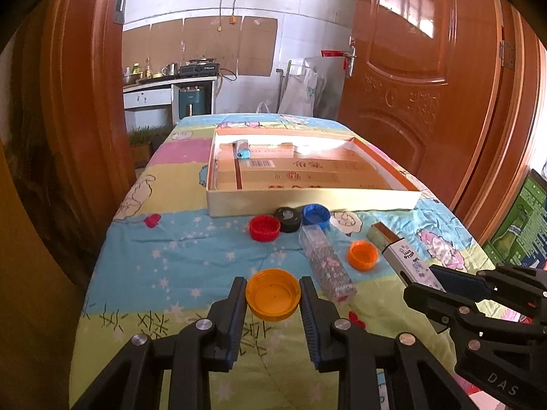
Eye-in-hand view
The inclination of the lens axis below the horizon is 35°.
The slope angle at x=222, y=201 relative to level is 90°.
